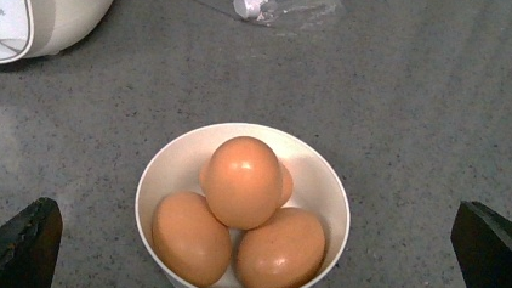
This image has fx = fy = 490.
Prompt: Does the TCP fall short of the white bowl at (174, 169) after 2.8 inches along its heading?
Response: yes

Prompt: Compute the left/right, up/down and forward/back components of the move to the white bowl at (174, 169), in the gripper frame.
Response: 1.2 inches left, 4.5 inches down and 6.4 inches forward

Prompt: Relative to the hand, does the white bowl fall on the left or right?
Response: left

